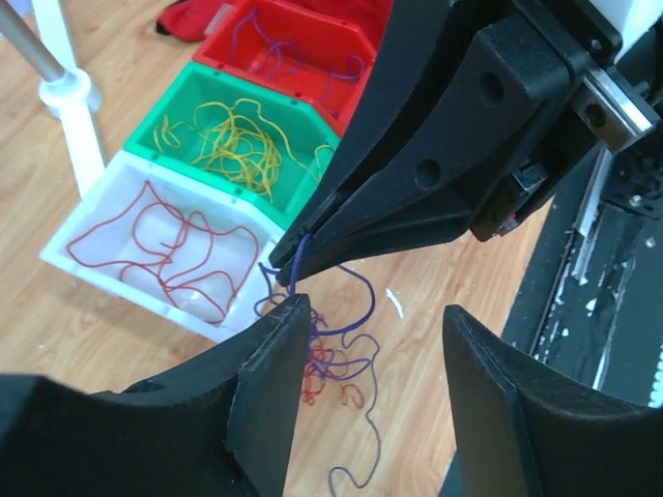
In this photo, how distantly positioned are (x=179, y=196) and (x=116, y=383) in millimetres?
187

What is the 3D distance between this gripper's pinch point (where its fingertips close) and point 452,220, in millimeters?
58

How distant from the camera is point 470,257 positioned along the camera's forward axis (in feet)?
1.542

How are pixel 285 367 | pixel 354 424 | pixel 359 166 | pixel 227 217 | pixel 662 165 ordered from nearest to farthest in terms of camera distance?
pixel 285 367
pixel 359 166
pixel 354 424
pixel 227 217
pixel 662 165

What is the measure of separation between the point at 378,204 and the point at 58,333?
0.432 meters

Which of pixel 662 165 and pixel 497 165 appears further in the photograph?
pixel 662 165

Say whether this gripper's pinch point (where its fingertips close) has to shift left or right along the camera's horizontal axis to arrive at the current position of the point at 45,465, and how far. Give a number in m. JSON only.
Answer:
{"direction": "left", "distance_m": 0.038}

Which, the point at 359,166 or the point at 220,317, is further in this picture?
the point at 220,317

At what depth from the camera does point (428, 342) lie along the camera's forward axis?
0.438 metres

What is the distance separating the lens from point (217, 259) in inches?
18.77

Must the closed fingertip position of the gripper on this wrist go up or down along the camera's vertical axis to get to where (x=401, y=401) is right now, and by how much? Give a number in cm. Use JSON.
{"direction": "down", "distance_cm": 12.5}

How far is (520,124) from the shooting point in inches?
4.02

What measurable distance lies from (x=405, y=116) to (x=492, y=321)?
36.0 cm

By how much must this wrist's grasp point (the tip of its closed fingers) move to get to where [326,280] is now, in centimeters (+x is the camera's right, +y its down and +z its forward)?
(-1.8, 1.3, 31.9)

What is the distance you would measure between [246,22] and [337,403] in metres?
0.427

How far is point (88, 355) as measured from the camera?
44.9cm

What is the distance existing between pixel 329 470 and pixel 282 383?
333mm

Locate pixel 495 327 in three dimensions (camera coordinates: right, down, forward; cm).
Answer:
(16.8, 8.1, 44.0)

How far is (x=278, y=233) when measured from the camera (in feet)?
1.430

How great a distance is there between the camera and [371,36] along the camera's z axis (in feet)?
1.838

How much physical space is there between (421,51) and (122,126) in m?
0.514

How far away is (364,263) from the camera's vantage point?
1.550ft

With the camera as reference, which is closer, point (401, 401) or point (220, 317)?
point (401, 401)

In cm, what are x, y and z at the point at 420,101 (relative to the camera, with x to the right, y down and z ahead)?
(2.6, -4.3, 13.0)

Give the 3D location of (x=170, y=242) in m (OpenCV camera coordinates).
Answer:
(-0.166, -0.006, 0.485)

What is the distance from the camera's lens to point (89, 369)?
17.49 inches

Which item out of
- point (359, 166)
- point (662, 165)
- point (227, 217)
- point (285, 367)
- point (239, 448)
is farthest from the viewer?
point (662, 165)
